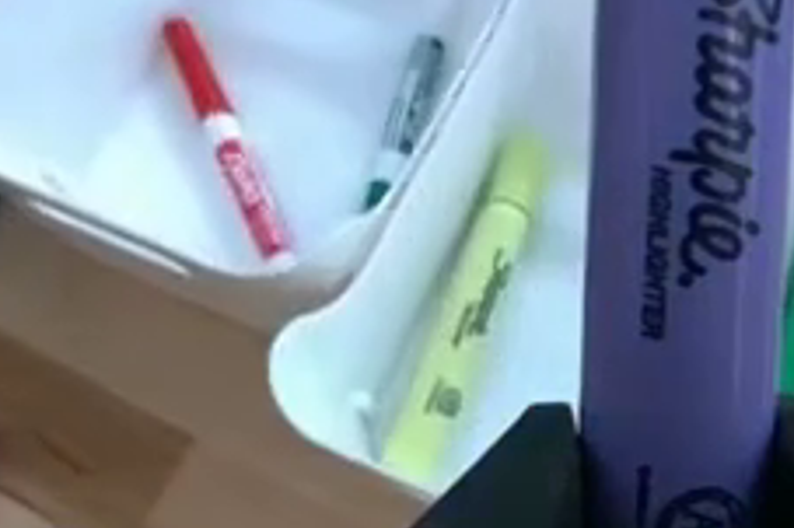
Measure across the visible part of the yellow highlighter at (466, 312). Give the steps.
Physical span ≈ 12.0 cm
Endpoints: (405, 478), (531, 137)
Span in the image = √((531 − 405)² + (478 − 137)²) = 364 px
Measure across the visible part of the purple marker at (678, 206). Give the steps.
Physical span ≈ 1.5 cm
Endpoints: (592, 202), (784, 212)
Span in the image = √((784 − 592)² + (212 − 202)²) = 192 px
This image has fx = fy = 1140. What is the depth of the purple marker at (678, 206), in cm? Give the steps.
Distance = focal length × physical span ÷ span in the image = 1140 × 1.5 ÷ 192 = 8.9 cm
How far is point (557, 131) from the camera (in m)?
0.39
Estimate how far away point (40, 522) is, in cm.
34.8
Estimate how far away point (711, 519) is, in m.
0.09
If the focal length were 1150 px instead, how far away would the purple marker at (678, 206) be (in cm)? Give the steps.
Distance = focal length × physical span ÷ span in the image = 1150 × 1.5 ÷ 192 = 9.0 cm
